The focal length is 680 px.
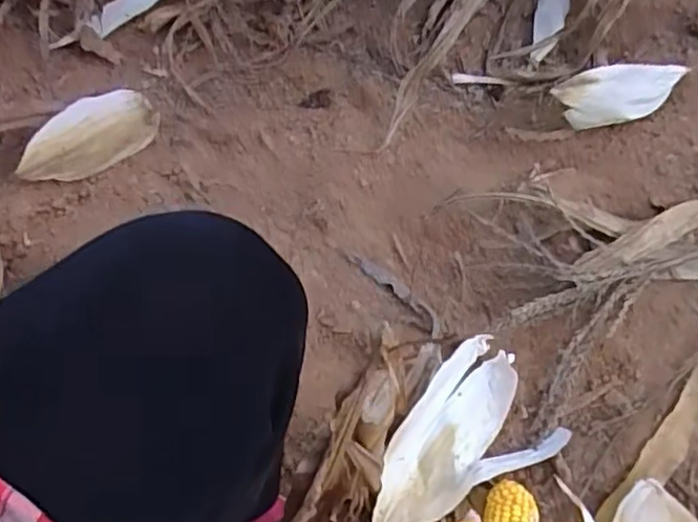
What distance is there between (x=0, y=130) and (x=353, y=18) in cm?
55.2

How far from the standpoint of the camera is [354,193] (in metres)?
0.842

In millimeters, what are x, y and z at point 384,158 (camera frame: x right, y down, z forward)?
(47, -134, 885)

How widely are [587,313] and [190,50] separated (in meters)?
0.678

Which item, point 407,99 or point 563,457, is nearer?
point 563,457

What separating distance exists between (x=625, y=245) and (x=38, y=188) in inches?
27.50

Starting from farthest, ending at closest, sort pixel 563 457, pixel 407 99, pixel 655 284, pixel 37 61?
pixel 37 61, pixel 407 99, pixel 655 284, pixel 563 457

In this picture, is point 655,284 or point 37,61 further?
point 37,61

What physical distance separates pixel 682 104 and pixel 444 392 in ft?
1.944

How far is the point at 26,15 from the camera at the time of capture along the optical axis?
1.008 metres

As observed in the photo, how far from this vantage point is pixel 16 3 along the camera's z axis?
1.003 metres

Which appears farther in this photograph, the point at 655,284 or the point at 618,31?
the point at 618,31

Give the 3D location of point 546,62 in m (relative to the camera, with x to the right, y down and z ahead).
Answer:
(0.307, -0.310, 1.054)

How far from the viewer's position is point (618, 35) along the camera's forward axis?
108.0 cm

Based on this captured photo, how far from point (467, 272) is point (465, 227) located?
0.068 m

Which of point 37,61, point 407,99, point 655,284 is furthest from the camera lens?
point 37,61

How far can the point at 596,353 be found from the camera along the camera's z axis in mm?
725

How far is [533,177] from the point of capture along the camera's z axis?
32.10 inches

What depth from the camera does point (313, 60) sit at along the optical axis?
3.420ft

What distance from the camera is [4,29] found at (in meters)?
1.007

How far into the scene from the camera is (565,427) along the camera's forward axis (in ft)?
2.321

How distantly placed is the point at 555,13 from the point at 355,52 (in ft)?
1.094

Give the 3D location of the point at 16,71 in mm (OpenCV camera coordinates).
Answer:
(-488, -279, 994)
